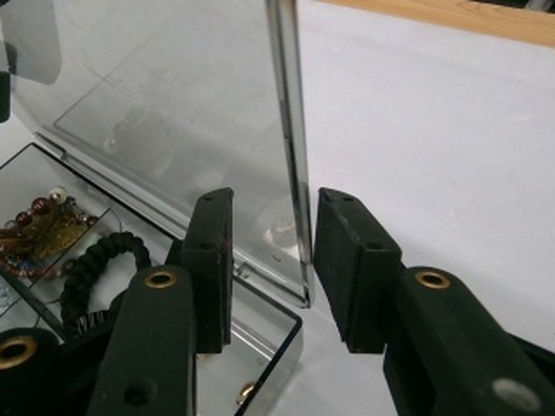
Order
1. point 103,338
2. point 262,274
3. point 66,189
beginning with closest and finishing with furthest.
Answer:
point 103,338, point 262,274, point 66,189

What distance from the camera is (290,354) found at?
0.140 metres

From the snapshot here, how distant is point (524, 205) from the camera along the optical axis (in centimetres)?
20.2

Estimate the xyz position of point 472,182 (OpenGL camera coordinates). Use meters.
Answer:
(0.104, 0.014, -0.213)

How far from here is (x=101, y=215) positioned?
190 millimetres

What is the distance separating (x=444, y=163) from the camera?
22.2 cm

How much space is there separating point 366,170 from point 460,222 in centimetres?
5.6

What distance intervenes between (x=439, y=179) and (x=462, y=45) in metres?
0.124

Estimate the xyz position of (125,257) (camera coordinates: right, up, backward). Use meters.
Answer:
(-0.084, -0.027, -0.202)

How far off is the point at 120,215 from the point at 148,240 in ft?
0.065

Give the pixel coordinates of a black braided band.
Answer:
(97, 267)

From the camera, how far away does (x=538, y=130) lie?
0.229 metres

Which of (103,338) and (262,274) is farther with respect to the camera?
(262,274)

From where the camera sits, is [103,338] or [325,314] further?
[325,314]

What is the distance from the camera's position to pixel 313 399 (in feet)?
0.523

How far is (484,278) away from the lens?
0.183m

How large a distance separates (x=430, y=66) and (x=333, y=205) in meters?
0.222

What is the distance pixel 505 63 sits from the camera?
264mm
